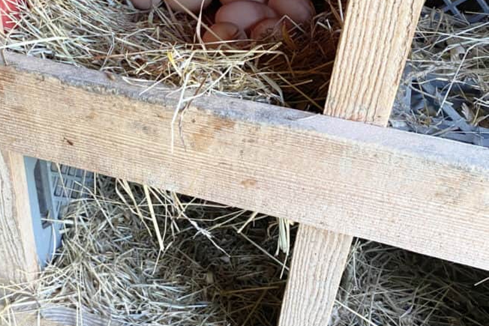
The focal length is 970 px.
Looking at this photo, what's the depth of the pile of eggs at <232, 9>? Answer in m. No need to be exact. approx. 1.01 m
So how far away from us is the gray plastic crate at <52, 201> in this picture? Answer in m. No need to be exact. approx. 1.14 m
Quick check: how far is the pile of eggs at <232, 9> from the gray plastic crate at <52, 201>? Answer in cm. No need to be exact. approx. 32 cm
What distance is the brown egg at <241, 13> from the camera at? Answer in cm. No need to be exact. approx. 100 cm
